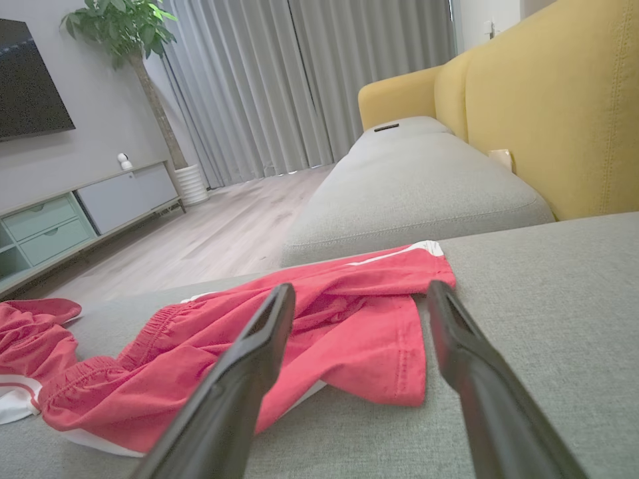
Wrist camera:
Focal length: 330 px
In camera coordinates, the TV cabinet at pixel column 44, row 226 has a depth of 202 centimeters.
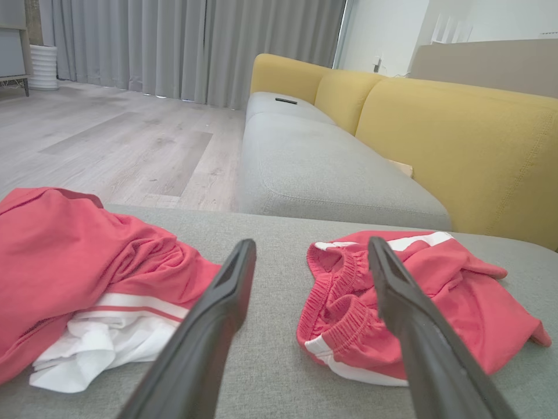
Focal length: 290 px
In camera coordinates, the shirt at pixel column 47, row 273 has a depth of 21 centimeters.
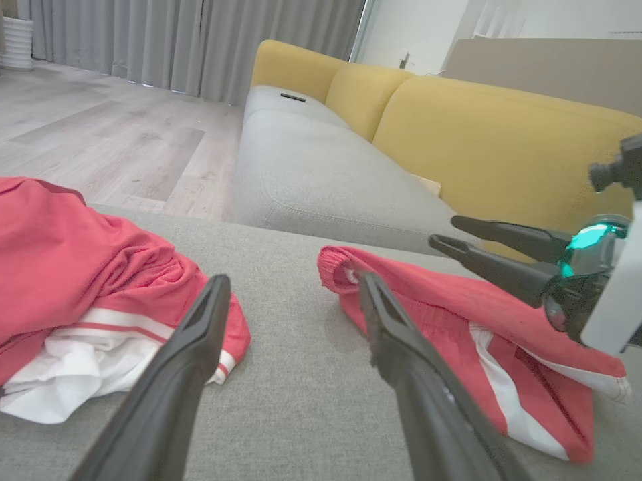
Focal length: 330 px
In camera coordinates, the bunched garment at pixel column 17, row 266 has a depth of 17 centimeters.
